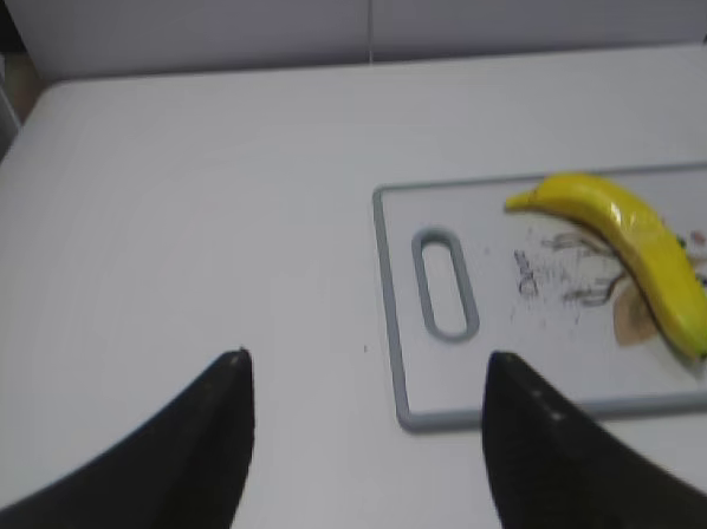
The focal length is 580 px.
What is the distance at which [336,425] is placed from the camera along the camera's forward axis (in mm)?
374

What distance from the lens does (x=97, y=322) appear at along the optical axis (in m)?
0.433

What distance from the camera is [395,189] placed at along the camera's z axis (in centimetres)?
50.6

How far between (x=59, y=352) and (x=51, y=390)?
29 mm

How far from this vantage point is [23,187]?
1.758 ft

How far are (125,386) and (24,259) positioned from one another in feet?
0.537

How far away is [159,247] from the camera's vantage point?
18.91 inches

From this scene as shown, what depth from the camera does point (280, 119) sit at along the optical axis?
0.588 metres

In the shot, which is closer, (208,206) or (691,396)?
(691,396)

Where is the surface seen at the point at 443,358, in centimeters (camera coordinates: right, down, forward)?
(6.1, 6.4, 39.5)

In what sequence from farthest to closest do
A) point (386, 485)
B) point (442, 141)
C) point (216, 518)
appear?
point (442, 141) > point (386, 485) > point (216, 518)

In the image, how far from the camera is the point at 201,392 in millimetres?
98

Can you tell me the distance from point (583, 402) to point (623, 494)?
1.079 feet

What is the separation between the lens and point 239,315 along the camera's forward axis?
0.432m

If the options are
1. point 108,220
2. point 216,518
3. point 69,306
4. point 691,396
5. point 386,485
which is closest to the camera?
point 216,518

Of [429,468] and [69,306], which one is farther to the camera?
[69,306]

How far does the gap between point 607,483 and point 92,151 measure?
585 millimetres

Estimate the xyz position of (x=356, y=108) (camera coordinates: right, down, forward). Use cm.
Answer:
(0.3, -16.3, 59.6)

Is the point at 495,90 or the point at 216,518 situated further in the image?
the point at 495,90

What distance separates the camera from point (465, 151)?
54.3 centimetres

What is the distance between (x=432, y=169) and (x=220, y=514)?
1.499 ft

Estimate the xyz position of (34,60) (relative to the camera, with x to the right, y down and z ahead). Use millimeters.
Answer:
(-374, -240, 682)

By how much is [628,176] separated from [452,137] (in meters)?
0.160
